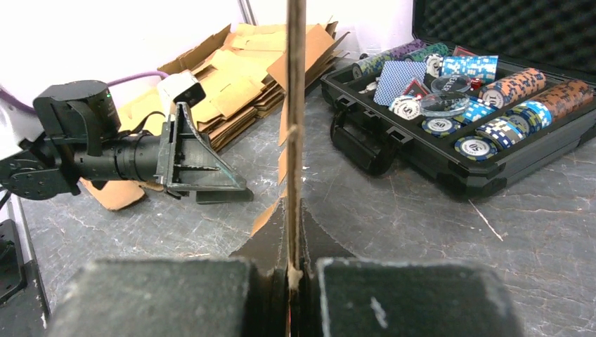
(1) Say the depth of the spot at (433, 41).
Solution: From the viewpoint of this photo, the spot at (433, 41) is 53.7 cm away.
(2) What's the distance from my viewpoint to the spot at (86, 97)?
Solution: The spot at (86, 97) is at a depth of 31.2 cm.
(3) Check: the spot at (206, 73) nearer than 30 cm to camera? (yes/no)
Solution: no
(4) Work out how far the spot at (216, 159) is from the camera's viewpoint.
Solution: The camera sees the spot at (216, 159) at a depth of 33.9 cm.
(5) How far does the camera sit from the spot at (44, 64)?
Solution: The photo places the spot at (44, 64) at a depth of 63.5 cm.
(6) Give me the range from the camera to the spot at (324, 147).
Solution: Measured from the camera, the spot at (324, 147) is 47.7 cm away.
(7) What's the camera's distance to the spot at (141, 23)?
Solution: The spot at (141, 23) is at a depth of 73.2 cm.
